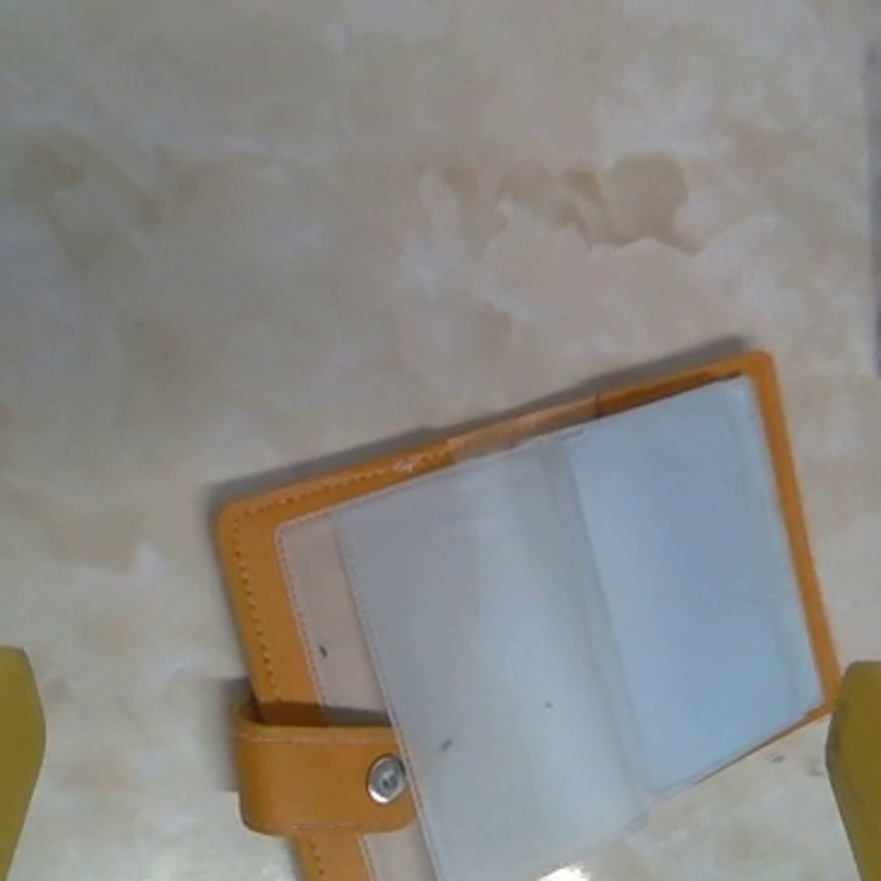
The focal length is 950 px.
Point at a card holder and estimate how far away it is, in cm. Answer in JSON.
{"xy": [554, 607], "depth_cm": 22.7}
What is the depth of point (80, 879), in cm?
18.9
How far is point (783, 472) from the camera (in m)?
0.261
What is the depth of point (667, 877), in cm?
24.2
